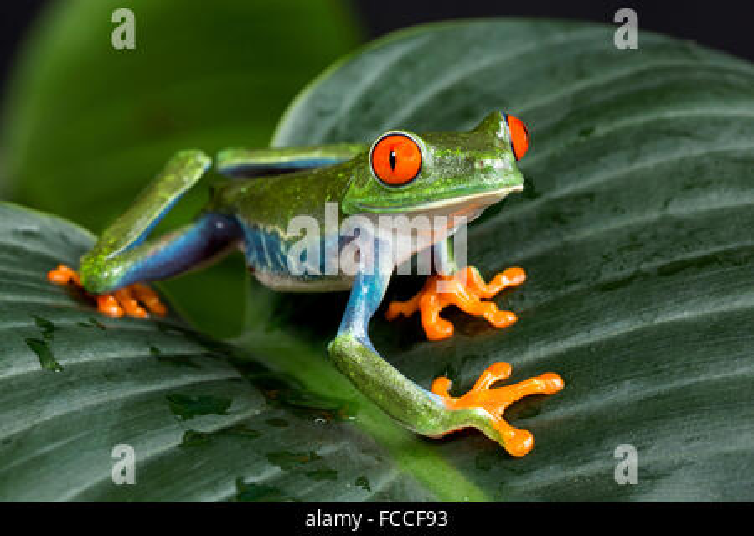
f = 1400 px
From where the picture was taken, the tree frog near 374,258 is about seven inches away.
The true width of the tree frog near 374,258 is one inch.
